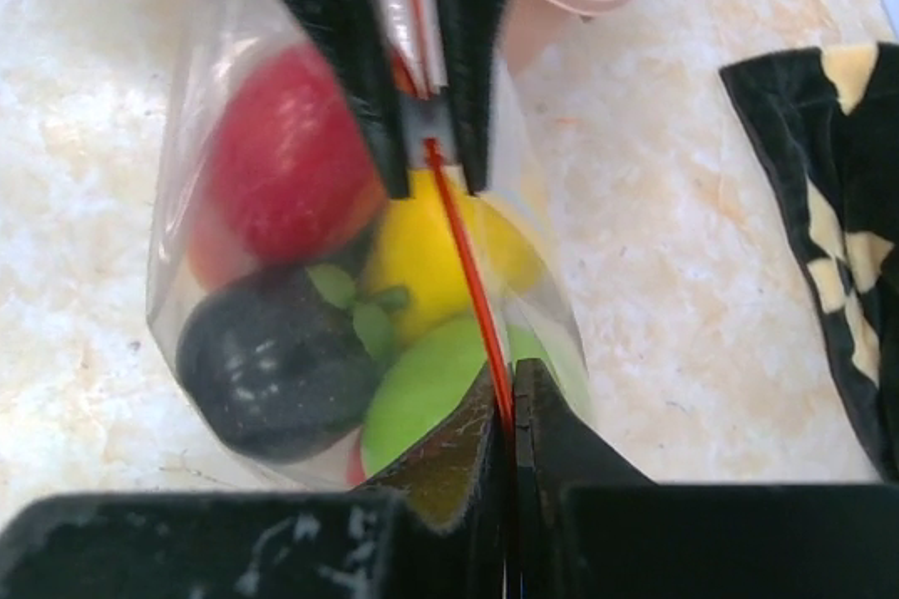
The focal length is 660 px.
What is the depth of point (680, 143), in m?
0.456
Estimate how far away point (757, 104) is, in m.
0.478
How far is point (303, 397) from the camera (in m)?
0.196
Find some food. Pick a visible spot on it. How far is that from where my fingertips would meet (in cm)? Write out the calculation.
Where the fingertips would meet: at (517, 365), depth: about 14.9 cm
Food: at (278, 367), depth: about 19.4 cm
Forward = object depth - fingertip depth = 19.4 - 14.9 = 4.5 cm
Right of the fingertips: about -7.2 cm
Down from the fingertips: about 0.7 cm
Total distance = sqrt(forward^2 + right^2 + down^2) = sqrt(4.5^2 + (-7.2)^2 + 0.7^2) = 8.5 cm
